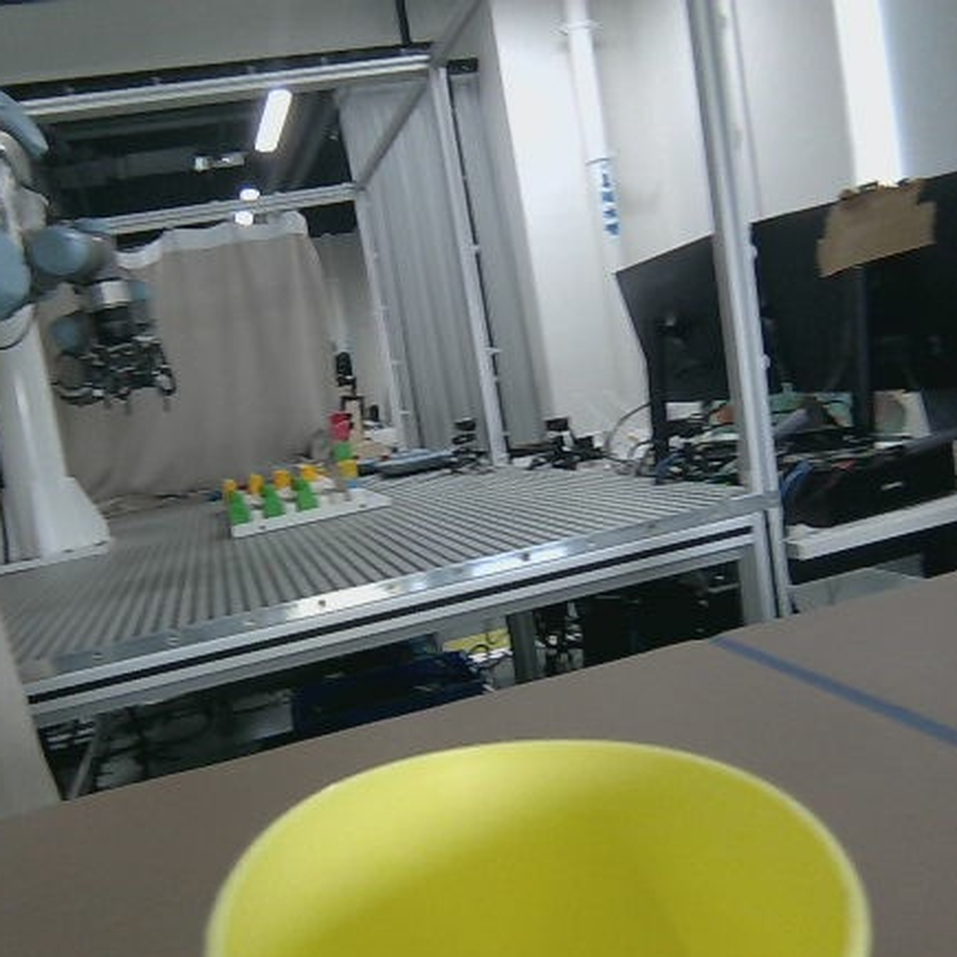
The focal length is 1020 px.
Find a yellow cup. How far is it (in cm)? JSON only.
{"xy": [522, 896], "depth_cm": 15.9}
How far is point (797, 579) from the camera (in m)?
1.295
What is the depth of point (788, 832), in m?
0.131
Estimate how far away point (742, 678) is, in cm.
51.0
